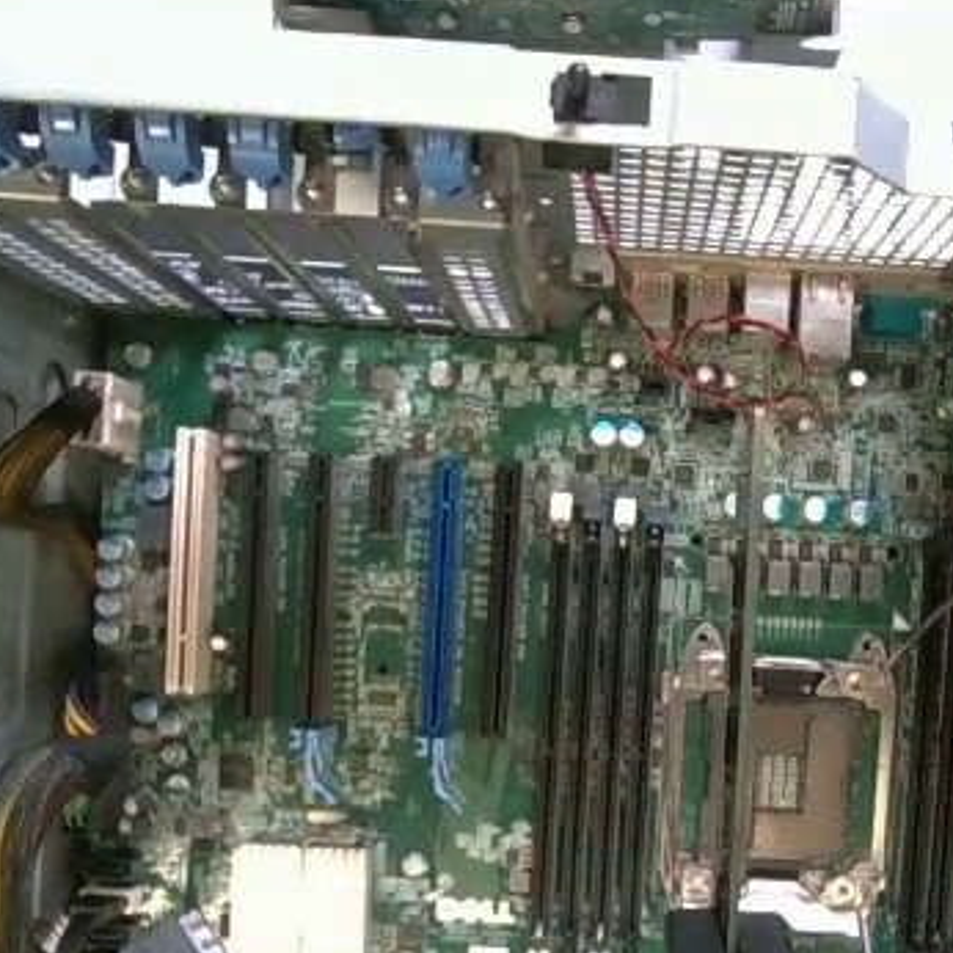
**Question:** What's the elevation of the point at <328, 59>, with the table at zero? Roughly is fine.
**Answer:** Its height is 0 millimeters.

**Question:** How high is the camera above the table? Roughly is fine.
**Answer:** The camera is at 219 millimeters.

